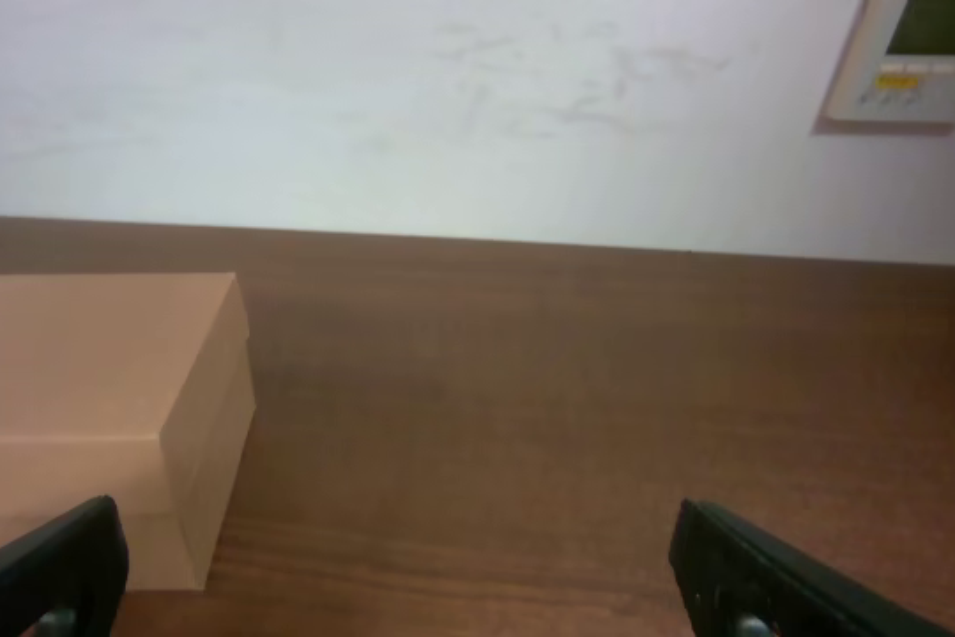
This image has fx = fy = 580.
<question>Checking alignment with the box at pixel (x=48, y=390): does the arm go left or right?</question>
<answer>left</answer>
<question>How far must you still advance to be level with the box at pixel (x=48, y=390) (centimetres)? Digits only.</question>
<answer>12.7</answer>
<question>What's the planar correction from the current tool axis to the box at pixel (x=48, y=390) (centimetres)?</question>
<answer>left: 14.6; down: 5.3</answer>
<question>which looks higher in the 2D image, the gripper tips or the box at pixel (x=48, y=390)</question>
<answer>the box at pixel (x=48, y=390)</answer>
